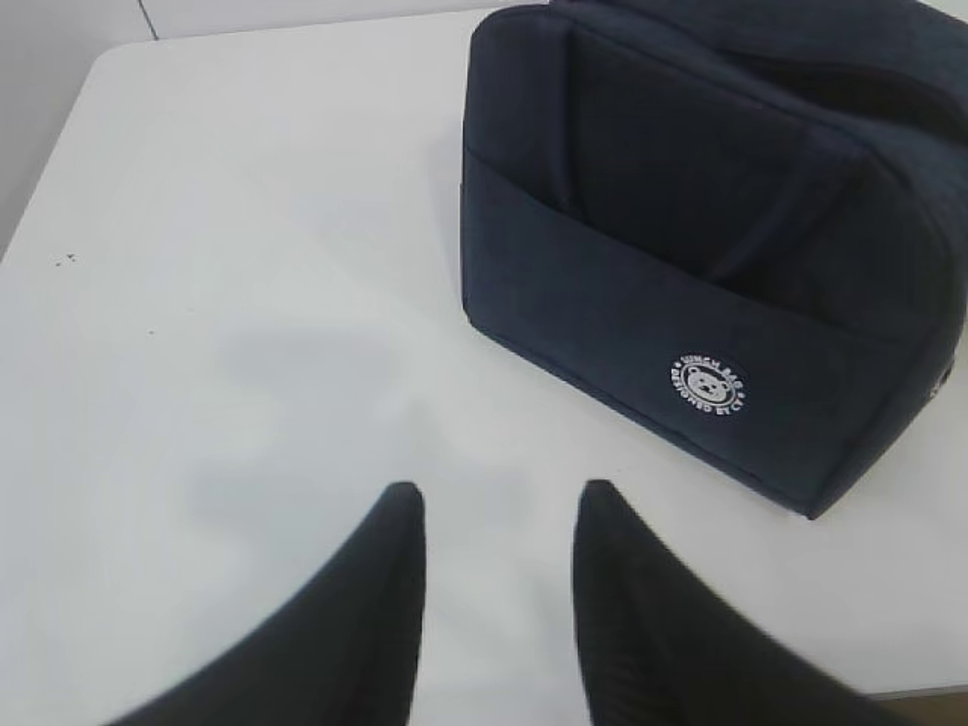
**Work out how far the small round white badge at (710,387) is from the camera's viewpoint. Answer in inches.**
12.9 inches

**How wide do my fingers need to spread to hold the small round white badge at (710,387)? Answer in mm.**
34 millimeters

